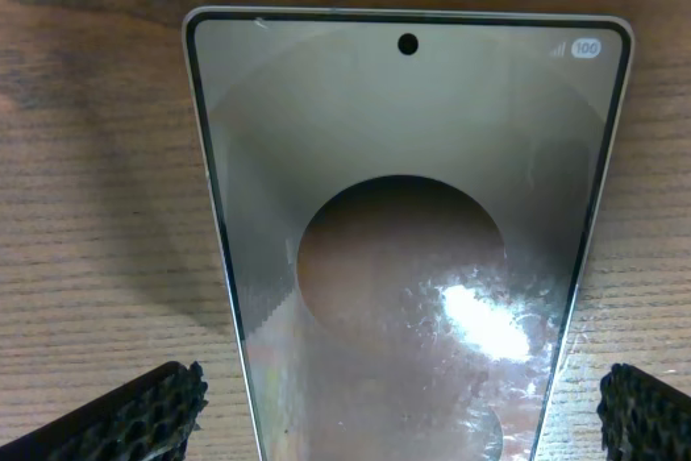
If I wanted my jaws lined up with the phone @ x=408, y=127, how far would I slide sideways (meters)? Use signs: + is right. 0.002
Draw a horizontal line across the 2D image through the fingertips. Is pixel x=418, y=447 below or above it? below
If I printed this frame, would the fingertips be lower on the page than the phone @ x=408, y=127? yes
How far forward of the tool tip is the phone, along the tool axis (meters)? 0.012
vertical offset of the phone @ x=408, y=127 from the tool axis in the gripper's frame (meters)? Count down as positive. -0.055
